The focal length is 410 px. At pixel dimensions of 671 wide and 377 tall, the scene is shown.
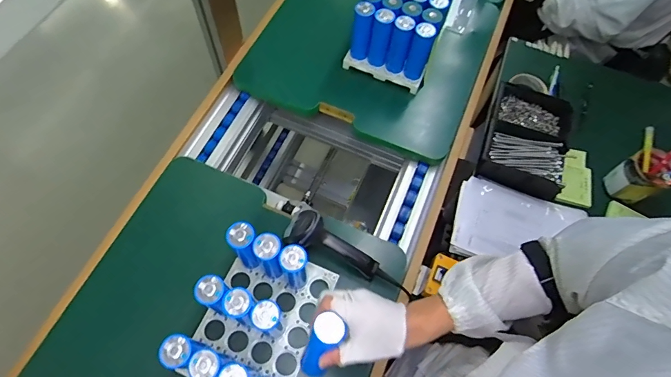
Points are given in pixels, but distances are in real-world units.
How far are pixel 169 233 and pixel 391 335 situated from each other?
49.7 centimetres

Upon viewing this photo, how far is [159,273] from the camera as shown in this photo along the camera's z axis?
768mm

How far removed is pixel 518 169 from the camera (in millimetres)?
822

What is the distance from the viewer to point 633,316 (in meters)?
0.297

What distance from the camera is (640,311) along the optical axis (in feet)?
0.964

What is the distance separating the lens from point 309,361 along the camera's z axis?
1.926 ft

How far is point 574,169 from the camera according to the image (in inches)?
33.34

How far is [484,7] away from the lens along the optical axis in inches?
40.97

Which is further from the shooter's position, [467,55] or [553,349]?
[467,55]

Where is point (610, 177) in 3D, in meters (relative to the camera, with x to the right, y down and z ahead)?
(0.570, -0.022, 0.841)

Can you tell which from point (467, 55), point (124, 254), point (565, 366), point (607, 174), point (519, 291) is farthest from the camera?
point (467, 55)

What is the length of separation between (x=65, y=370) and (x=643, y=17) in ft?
4.654

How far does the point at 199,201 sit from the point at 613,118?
0.914m

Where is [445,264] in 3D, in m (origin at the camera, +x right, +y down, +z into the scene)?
(0.200, 0.138, 0.736)

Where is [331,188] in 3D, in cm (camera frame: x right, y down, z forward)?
(-1.3, 0.1, 134.6)

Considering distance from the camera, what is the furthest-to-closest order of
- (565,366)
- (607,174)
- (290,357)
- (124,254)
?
(607,174), (124,254), (290,357), (565,366)

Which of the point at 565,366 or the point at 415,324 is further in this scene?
the point at 415,324

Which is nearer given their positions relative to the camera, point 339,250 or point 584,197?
point 339,250

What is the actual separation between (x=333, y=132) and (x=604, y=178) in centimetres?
60.3

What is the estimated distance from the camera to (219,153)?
874mm

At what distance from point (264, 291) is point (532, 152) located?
1.956 feet

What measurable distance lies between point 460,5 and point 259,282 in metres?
0.831

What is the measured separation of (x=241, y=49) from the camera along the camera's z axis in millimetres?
946
